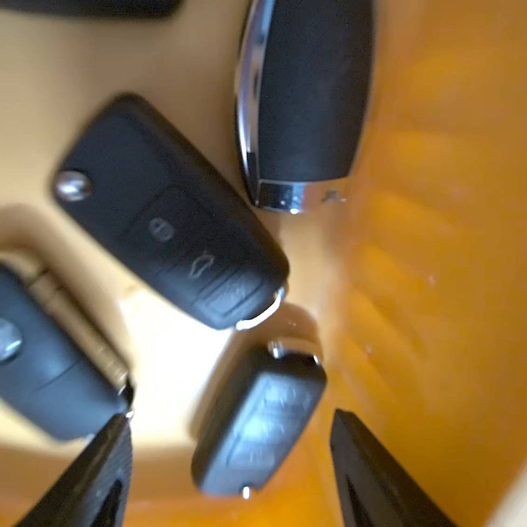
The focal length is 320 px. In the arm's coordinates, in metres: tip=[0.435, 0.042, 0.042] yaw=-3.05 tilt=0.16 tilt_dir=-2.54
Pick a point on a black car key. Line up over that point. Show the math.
Black car key: pixel (258, 422)
Spot straight below the gripper: (216, 358)
Gap right in the image ≈ 0.014 m
Gap up in the image ≈ -0.019 m
Image right, in the arm's axes = (cos(yaw), sin(yaw)) = (cos(-3.05), sin(-3.05)) = (-0.996, -0.091)
Image up, in the arm's axes = (-sin(yaw), cos(yaw)) = (0.091, -0.996)
Move = gap right · image right + gap up · image up = 0.014 · (-0.996, -0.091) + (-0.019) · (0.091, -0.996) = (-0.016, 0.018) m
Goal = tip + move = (0.435, 0.042) + (-0.016, 0.018) = (0.419, 0.060) m
Distance to move = √((-0.016)² + 0.018²) = 0.024 m
Lined up already (within 0.02 m)? 0.024 ≥ 0.02, so no
